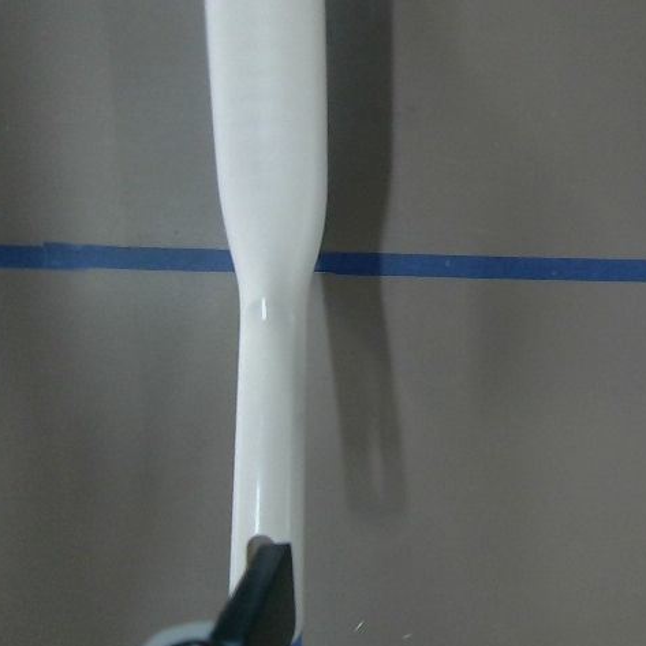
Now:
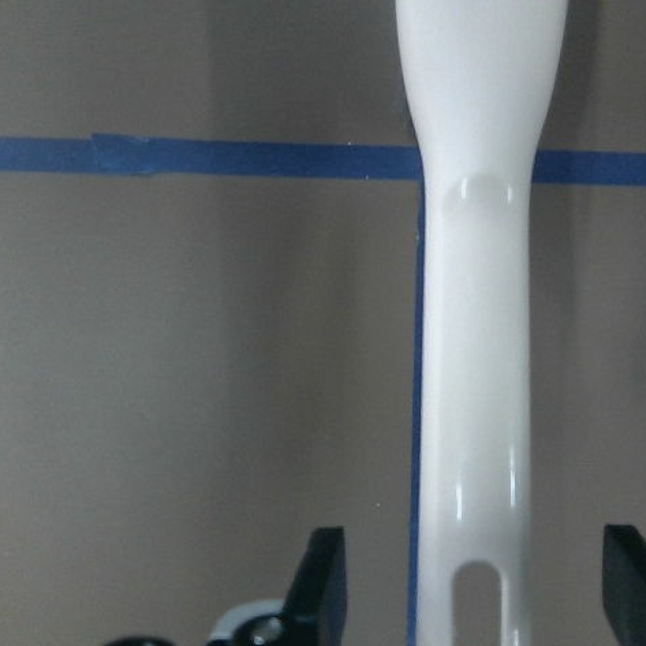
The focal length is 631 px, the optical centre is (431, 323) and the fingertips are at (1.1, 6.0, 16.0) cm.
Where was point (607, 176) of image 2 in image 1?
[406, 271]
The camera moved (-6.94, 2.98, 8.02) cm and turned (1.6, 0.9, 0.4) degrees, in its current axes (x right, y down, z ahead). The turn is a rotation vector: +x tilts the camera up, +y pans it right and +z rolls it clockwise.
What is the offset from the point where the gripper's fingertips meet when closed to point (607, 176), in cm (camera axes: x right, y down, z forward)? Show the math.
Match in image 1: (406, 271)
Lens distortion: small
With the camera's turn undone = (406, 271) rotated by (-1.6, -0.9, -0.4) degrees = (396, 289)
Disparity in x = 396 − 607 = -211 px
Pixels from centre = 396 − 431 = -35 px
Depth = (focal length × move right − pixels from centre × move ahead) / disparity = (631 × (-6.94) − (-35) × 8.02) / (-211) = (-4379.14 − (-280.7)) / (-211) = -4098.44 / (-211) = 19.4 cm
Right of the camera = (x − centre x) × depth / focal length = (607 − 431) × 19.4 / 631 = 5.4 cm
Down from the camera = (y − centre y) × depth / focal length = (176 − 323) × 19.4 / 631 = -4.5 cm
From the fingertips = (right, down, depth) − fingertips = (5.4, -4.5, 19.4) − (1.1, 6.0, 16.0) = (4.3, -10.5, 3.4) cm
If I closed now, would that point be between the fingertips? no
